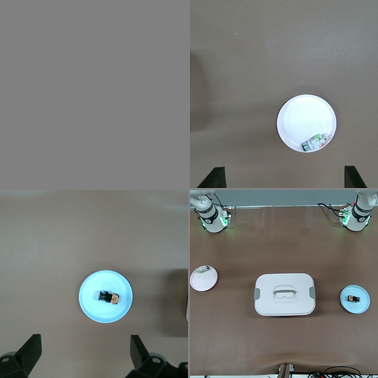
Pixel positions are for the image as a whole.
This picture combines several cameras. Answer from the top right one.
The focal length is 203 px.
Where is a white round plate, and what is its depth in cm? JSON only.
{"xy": [302, 114], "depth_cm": 64.2}
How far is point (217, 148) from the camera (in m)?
0.661
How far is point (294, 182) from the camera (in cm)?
67.4
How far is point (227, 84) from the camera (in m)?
0.634
